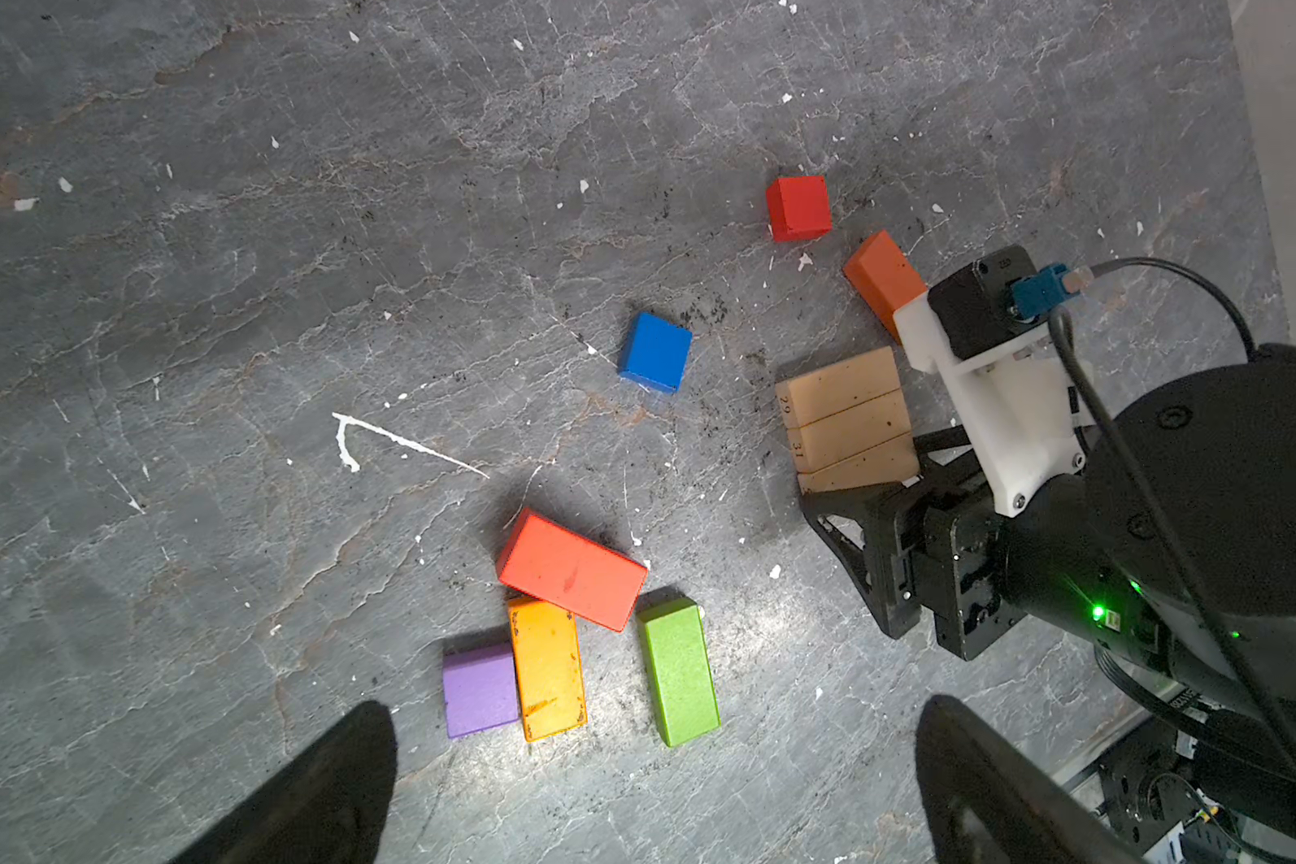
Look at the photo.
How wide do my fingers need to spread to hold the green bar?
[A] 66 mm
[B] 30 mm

[B]

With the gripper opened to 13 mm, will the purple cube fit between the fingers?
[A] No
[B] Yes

[A]

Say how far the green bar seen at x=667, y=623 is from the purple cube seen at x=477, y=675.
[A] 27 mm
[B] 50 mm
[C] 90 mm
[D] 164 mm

[C]

